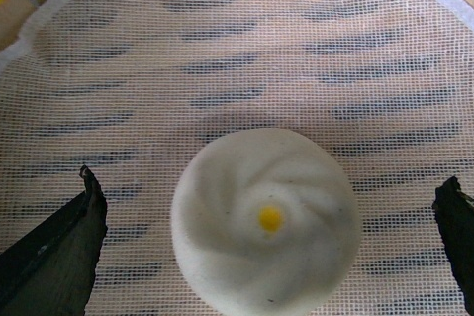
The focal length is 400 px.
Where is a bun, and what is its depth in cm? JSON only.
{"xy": [265, 222], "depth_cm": 10.0}
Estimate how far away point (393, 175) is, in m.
0.139
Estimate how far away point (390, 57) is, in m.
0.148
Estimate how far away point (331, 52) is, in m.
0.149
